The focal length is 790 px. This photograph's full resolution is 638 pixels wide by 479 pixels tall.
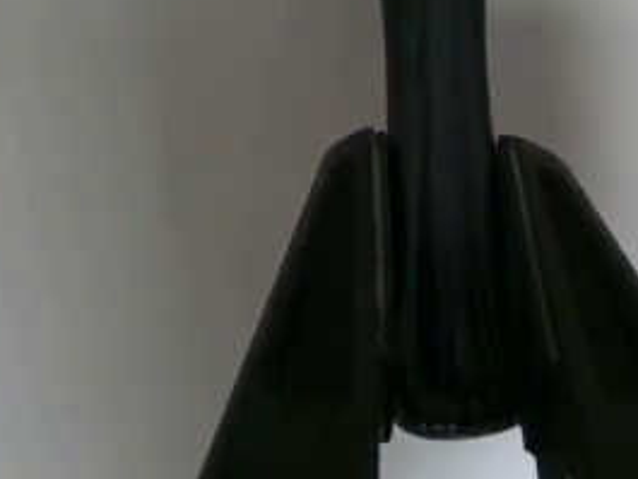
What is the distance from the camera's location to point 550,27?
172mm

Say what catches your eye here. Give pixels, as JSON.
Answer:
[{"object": "black spoon", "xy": [432, 37]}]

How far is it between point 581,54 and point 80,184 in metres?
0.120

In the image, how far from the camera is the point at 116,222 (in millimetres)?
189

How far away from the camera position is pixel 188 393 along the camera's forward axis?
193 mm

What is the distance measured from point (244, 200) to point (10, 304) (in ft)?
0.197

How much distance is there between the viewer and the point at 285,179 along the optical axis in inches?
7.25

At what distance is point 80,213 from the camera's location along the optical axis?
0.189m

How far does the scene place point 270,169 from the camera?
0.606 feet

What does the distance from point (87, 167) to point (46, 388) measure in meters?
0.054

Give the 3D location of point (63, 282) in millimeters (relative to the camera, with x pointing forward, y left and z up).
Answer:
(192, 60, -10)

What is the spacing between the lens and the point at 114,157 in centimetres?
18.7

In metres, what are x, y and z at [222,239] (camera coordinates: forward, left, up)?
(0.188, 0.022, 0.000)

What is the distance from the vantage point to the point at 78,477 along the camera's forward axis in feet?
0.657

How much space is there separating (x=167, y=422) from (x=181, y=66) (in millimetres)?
85
